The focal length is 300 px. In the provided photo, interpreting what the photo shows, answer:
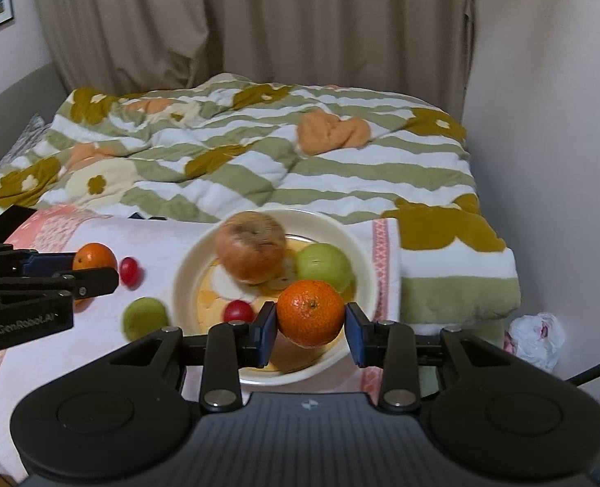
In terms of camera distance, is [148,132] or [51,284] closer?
[51,284]

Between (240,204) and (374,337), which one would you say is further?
(240,204)

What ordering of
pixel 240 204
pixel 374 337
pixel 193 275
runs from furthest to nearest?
pixel 240 204 > pixel 193 275 > pixel 374 337

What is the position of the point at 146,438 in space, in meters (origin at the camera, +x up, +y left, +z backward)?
(-0.035, 0.028, -0.042)

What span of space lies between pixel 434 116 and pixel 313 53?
62.2cm

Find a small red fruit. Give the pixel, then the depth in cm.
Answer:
(130, 271), 31.7 cm

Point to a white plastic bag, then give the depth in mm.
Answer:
(536, 339), 481 mm

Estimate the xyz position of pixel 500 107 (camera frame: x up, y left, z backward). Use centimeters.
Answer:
(43.4, -63.6, -74.9)

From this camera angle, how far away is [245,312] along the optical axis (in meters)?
0.268

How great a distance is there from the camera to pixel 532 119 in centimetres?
57.7

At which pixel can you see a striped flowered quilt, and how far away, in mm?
(264, 149), 756 mm

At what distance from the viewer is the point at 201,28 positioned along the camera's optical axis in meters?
1.003

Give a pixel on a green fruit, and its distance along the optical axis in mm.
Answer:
(146, 317), 250 mm

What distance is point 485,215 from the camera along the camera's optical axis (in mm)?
908

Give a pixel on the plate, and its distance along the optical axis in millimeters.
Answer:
(181, 283), 296 millimeters

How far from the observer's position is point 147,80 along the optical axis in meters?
1.222

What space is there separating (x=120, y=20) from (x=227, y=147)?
101.9 cm

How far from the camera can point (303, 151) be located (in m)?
0.805

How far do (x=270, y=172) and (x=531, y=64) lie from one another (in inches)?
30.23

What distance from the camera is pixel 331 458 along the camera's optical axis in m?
0.041

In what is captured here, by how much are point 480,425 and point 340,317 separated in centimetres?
9.1

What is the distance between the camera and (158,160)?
2.720 ft
